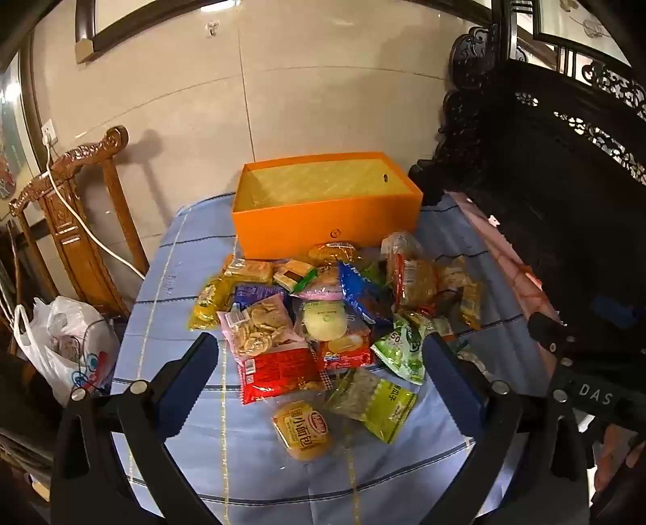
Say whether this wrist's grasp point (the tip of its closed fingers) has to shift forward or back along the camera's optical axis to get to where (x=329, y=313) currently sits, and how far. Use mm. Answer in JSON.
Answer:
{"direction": "forward", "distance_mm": 192}

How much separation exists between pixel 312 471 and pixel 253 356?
0.17 meters

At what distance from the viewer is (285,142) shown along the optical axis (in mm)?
530

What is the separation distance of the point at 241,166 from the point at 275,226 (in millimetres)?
265

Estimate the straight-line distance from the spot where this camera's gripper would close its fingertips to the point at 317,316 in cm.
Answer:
19.3

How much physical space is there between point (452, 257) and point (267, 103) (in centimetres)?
51.6

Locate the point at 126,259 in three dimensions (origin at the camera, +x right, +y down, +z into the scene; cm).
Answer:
(-68.6, -3.0, 69.1)

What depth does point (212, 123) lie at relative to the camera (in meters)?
0.47

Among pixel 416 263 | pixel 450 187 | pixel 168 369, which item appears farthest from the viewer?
pixel 450 187

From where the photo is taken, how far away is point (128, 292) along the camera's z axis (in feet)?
2.64

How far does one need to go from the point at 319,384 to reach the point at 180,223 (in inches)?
20.48

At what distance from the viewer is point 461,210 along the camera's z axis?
0.56 meters

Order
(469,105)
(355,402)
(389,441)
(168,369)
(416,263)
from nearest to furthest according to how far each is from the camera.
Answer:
(168,369), (389,441), (355,402), (416,263), (469,105)

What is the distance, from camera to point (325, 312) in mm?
324

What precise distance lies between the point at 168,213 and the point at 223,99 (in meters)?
0.36

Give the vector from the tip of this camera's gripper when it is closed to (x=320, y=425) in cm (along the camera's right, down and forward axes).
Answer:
(0.1, 14.1, 10.7)

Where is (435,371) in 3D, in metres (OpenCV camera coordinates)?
(0.050, 0.044, 0.092)

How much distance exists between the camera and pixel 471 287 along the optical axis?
376 mm

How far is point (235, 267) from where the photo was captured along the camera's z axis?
16.68 inches

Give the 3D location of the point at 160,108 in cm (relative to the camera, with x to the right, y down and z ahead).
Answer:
(-37.4, -37.7, 40.6)

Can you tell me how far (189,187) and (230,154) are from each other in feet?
0.48

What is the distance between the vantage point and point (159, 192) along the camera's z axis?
1.845 ft

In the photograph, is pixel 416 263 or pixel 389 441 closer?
pixel 389 441

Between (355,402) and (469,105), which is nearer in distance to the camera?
(355,402)

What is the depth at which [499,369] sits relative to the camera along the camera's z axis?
286 mm

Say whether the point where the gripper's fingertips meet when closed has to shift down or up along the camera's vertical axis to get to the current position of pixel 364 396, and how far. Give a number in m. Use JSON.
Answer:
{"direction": "down", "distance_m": 0.127}

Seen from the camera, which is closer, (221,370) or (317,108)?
(221,370)
